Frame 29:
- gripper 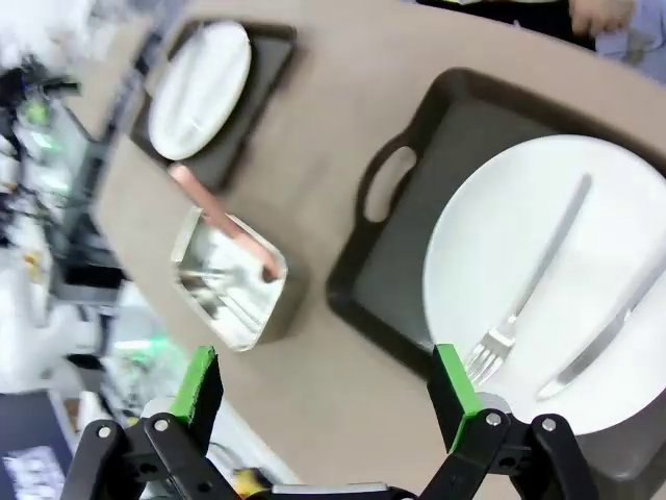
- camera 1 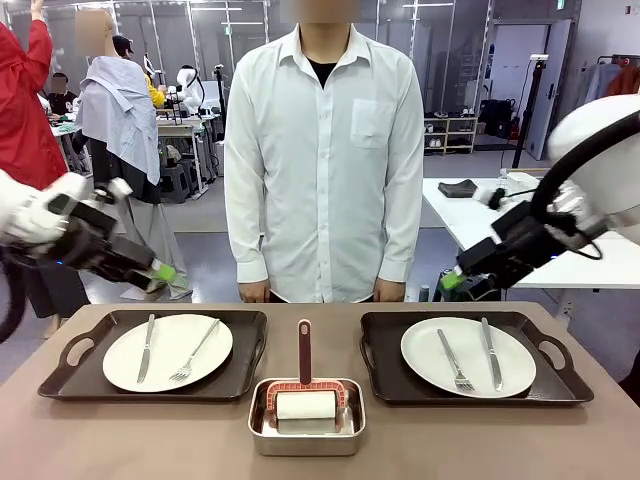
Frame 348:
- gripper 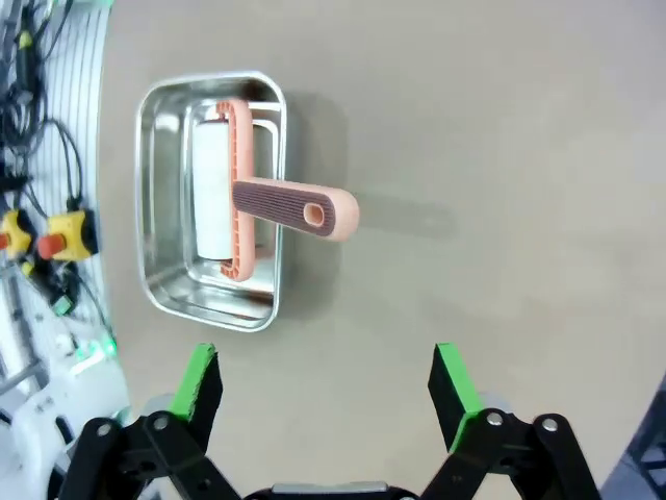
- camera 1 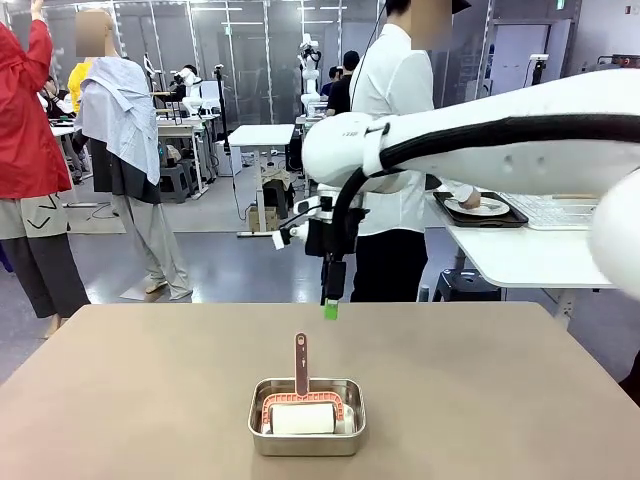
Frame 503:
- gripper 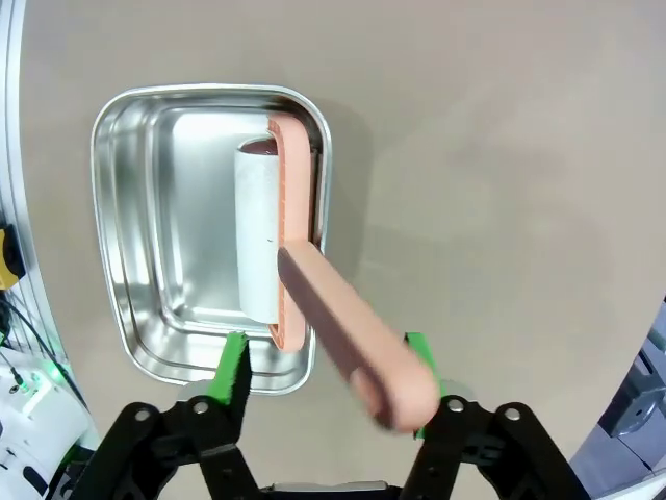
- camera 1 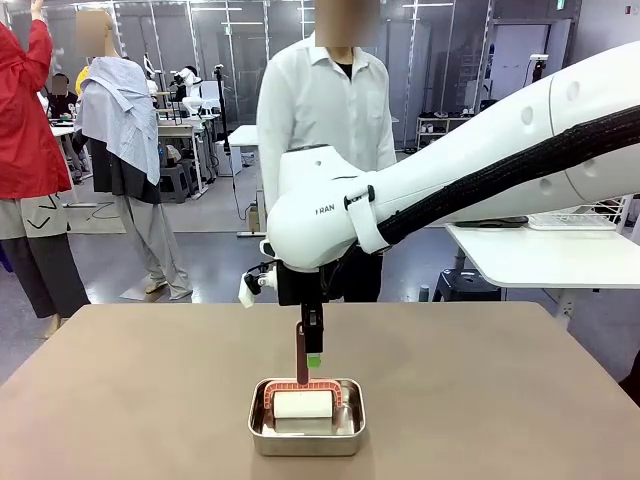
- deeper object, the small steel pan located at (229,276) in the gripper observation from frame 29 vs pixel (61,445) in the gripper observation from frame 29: pixel (61,445) in the gripper observation from frame 29
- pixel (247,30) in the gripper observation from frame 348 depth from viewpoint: 270 mm
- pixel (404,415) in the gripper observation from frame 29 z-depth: 356 mm
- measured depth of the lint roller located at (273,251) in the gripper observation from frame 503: 203 mm
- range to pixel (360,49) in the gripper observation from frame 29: 440 mm
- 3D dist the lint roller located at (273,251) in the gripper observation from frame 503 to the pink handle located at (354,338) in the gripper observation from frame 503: 93 mm
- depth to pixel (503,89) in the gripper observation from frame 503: 207 mm
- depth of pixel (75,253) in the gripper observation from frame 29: 1657 mm
